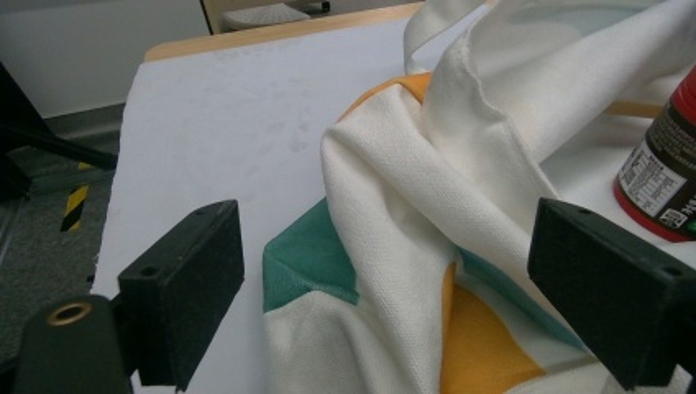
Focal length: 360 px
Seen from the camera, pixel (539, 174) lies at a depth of 11.5 centimeters.
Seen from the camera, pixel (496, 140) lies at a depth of 12.9 centimeters.
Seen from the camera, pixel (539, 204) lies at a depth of 9.1 centimeters.
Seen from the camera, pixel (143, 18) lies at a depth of 114.6 centimeters.
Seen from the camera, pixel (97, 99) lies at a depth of 125.2 centimeters.
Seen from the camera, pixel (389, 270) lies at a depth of 11.8 centimeters.
